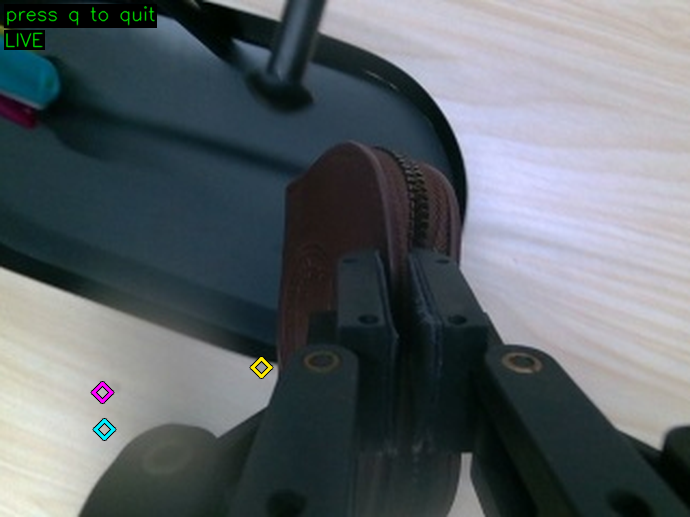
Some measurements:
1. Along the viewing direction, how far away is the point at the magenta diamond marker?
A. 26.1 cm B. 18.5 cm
A. 26.1 cm
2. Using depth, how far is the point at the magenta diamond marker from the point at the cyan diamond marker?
2.1 cm
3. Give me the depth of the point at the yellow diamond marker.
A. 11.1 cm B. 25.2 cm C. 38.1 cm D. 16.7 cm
B. 25.2 cm
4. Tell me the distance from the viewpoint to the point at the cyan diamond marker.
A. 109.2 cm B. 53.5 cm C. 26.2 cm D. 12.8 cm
C. 26.2 cm
